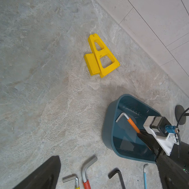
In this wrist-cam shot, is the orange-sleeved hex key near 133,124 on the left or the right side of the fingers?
Right.

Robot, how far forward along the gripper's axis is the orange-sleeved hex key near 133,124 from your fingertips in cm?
20.6 centimetres.

